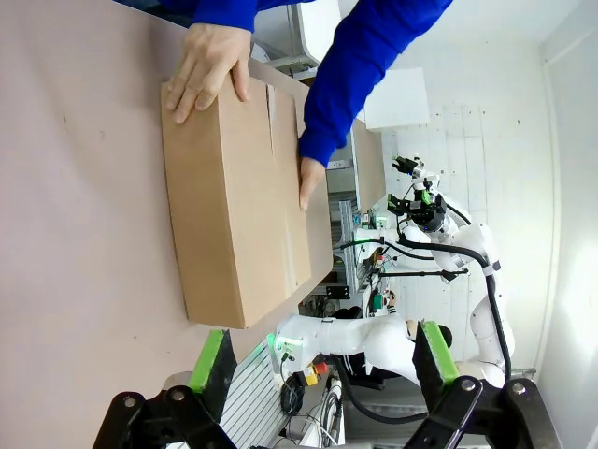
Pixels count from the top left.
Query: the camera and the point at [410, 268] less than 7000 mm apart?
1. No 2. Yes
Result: 2. Yes
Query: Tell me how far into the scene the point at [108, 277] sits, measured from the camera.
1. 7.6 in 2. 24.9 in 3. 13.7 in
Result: 3. 13.7 in
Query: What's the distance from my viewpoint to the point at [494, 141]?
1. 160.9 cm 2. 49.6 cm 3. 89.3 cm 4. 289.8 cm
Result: 4. 289.8 cm
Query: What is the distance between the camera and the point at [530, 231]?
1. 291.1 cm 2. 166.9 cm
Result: 1. 291.1 cm
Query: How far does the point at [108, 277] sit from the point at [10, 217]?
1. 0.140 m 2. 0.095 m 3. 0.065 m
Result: 1. 0.140 m
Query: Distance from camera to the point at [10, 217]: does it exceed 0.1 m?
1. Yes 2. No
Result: 1. Yes
